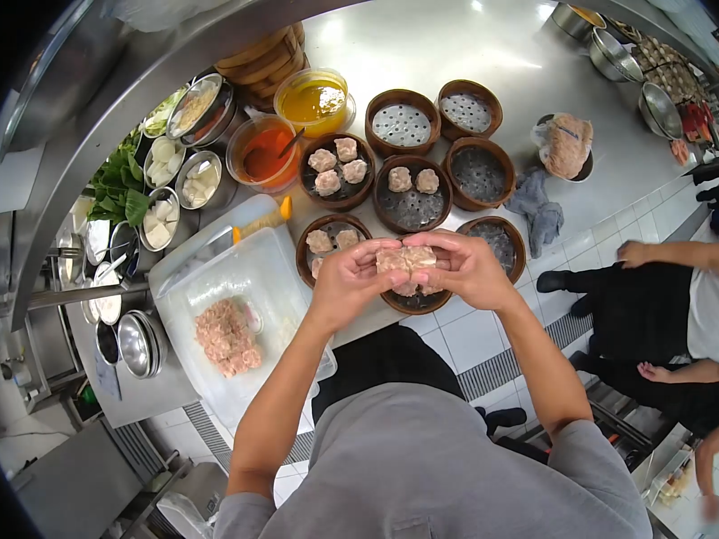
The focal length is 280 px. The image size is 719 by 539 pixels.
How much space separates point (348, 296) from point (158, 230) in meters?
0.47

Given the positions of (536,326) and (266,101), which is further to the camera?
(266,101)

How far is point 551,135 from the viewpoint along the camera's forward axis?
0.42 m

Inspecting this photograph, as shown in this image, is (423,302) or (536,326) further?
(423,302)

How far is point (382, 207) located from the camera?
19.37 inches

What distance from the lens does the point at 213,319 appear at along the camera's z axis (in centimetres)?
48.5

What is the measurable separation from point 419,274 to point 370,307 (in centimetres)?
24.7

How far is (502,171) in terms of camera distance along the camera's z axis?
494 mm

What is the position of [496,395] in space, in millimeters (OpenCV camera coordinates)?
(768, 713, 1310)

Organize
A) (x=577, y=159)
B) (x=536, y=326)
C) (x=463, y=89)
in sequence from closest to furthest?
(x=536, y=326) → (x=577, y=159) → (x=463, y=89)

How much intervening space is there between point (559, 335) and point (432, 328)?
818mm

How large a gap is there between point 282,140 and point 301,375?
446 mm

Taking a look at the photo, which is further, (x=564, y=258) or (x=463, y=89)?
(x=564, y=258)

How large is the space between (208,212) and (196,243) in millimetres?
78

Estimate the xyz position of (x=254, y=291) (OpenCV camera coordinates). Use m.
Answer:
(-0.209, 0.040, 0.522)

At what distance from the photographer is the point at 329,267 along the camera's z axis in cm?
32.8

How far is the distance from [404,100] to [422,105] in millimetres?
42

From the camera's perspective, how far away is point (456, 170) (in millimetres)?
494

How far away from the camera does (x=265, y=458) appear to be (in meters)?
0.29

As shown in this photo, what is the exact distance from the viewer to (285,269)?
20.16 inches

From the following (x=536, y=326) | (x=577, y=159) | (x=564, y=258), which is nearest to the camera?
(x=536, y=326)

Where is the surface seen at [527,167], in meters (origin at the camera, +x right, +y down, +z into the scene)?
(0.395, -0.255, 0.545)

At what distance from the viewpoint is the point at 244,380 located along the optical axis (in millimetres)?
504
